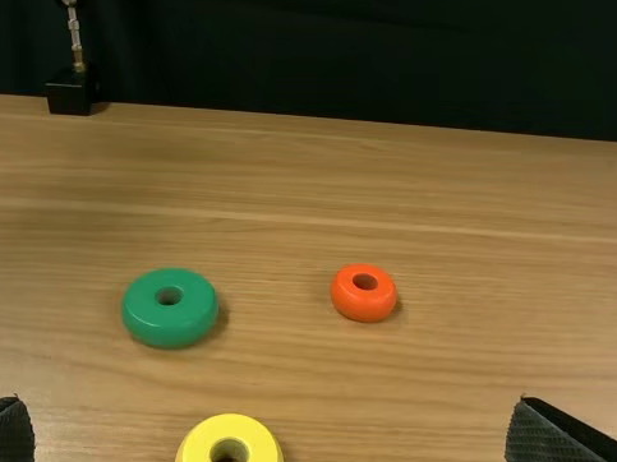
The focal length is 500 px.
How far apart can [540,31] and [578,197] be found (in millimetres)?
279

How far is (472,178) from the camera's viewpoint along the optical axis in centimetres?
52.5

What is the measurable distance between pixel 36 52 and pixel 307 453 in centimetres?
67.1

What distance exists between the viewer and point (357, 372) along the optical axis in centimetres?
29.4

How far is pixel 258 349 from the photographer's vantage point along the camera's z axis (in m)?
0.298

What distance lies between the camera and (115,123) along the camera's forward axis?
0.541 metres

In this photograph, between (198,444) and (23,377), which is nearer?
(198,444)

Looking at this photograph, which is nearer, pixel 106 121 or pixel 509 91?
pixel 106 121

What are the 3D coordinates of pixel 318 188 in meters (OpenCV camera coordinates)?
(0.009, -0.040, 0.470)

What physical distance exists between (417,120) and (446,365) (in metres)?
0.497

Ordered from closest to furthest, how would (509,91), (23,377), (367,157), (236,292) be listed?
(23,377) → (236,292) → (367,157) → (509,91)

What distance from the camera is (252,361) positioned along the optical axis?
0.952ft

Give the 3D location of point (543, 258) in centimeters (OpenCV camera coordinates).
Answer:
(19.0, 2.3, 41.7)

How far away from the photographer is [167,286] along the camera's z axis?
0.305 m

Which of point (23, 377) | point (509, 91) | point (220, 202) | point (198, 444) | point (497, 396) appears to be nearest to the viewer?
point (198, 444)

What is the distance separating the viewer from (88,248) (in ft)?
1.170

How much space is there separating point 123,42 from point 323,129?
0.315 metres

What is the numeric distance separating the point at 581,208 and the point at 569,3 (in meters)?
0.318

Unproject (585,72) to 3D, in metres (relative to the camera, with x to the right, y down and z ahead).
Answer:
(0.374, -0.215, 0.704)

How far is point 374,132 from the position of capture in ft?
1.952

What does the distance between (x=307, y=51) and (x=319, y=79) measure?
42 millimetres

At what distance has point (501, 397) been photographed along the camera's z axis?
0.293 metres

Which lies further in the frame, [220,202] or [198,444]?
[220,202]
